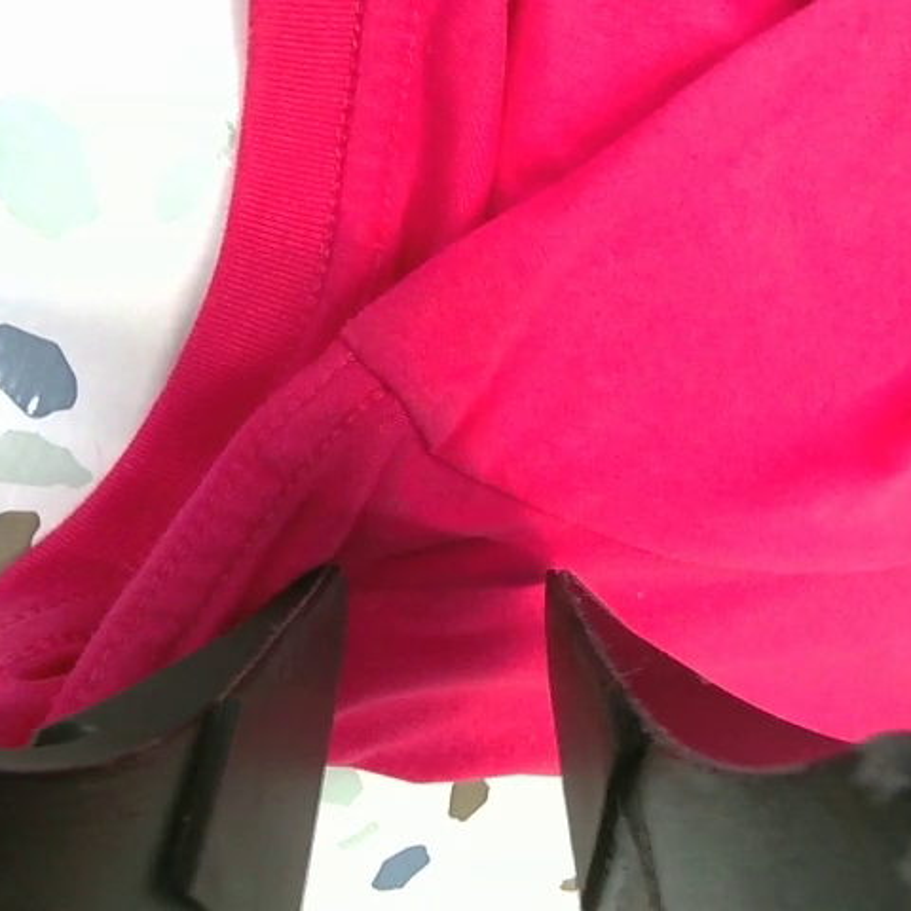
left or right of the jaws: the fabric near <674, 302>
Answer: right
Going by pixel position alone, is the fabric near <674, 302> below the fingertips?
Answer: no
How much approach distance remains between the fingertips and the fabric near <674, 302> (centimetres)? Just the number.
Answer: 4.0
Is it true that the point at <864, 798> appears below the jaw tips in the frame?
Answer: yes
